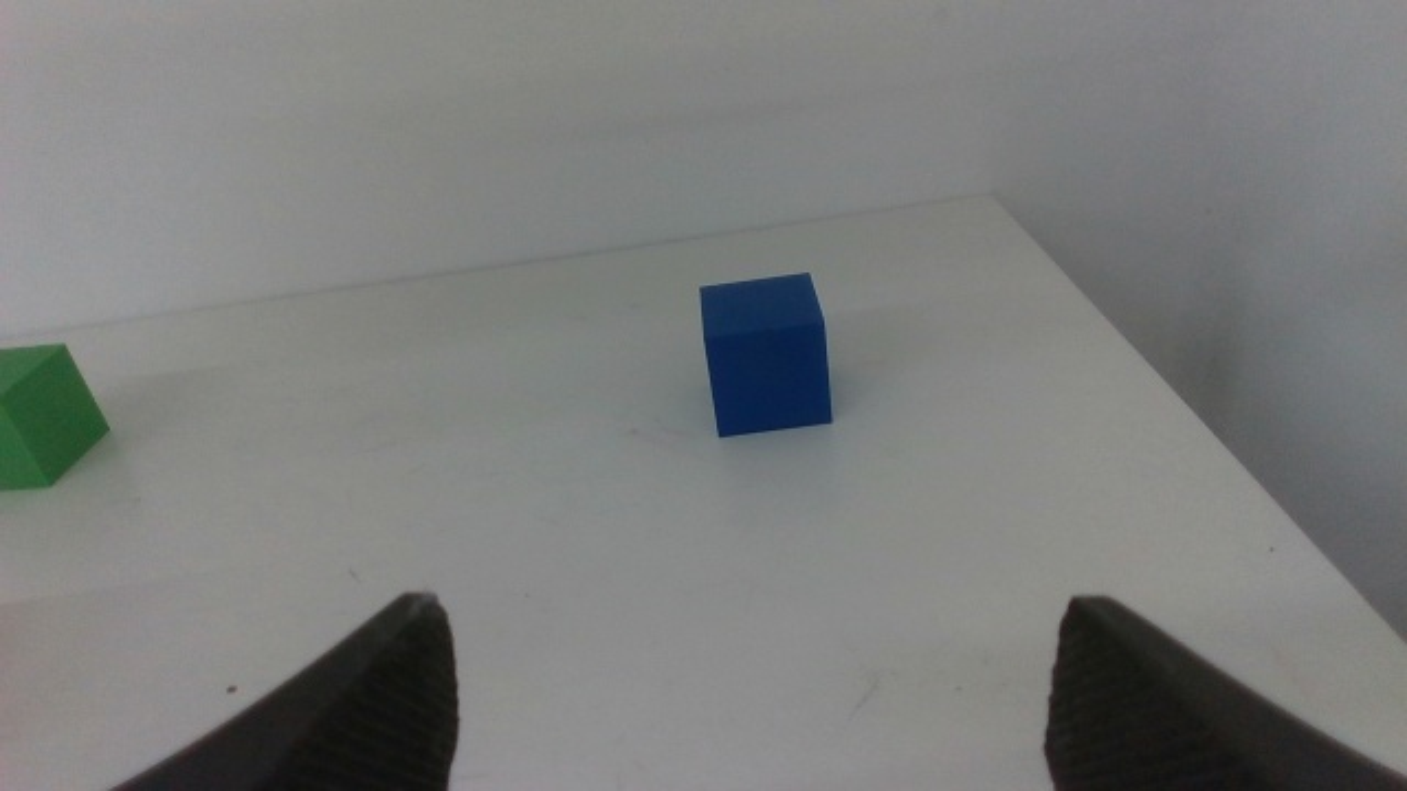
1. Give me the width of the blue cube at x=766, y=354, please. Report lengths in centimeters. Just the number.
5.0
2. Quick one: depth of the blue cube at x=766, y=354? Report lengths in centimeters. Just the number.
41.4
